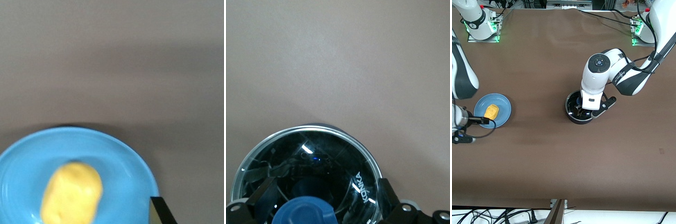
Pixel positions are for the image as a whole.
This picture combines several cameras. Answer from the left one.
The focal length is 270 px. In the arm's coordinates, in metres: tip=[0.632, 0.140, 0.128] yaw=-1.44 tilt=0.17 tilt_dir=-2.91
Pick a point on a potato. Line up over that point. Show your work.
Potato: at (71, 200)
Going straight down, the gripper lands at: (76, 130)
Error right in the image ≈ -0.006 m
Error up in the image ≈ -0.062 m
Image right, in the arm's axes = (cos(yaw), sin(yaw)) = (cos(-1.44), sin(-1.44)) = (0.130, -0.991)
Image up, in the arm's axes = (-sin(yaw), cos(yaw)) = (0.991, 0.130)
Move = error right * image right + error up * image up = -0.006 * (0.130, -0.991) + (-0.062) * (0.991, 0.130) = (-0.062, -0.002) m
New position = tip + move = (0.632, 0.140) + (-0.062, -0.002) = (0.570, 0.138) m
Distance to move = sqrt((-0.062)^2 + (-0.002)^2) = 0.062 m
Lined up to begin with (within 0.02 m)? 0.062 >= 0.02, so no
